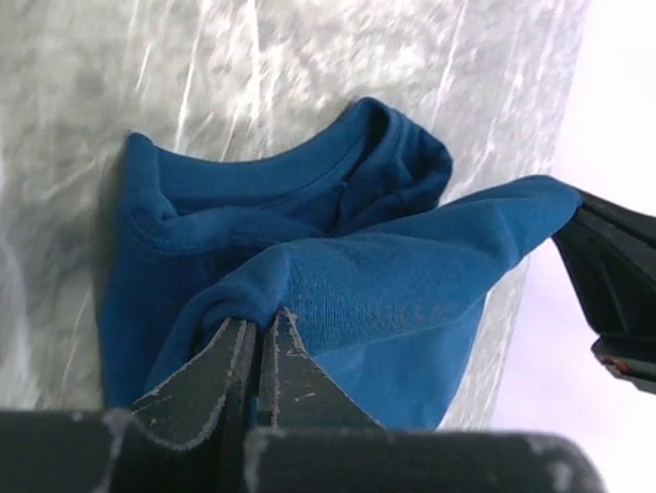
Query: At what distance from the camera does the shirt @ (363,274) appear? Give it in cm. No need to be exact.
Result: 17 cm.
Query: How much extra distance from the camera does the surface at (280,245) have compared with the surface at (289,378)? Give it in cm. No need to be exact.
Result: 7 cm.
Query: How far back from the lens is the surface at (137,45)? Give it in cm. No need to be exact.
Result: 16 cm.
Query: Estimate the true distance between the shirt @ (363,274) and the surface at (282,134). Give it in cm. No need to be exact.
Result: 8 cm.
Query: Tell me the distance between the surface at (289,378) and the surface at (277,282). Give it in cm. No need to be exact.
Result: 6 cm.
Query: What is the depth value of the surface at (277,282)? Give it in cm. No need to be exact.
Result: 15 cm.
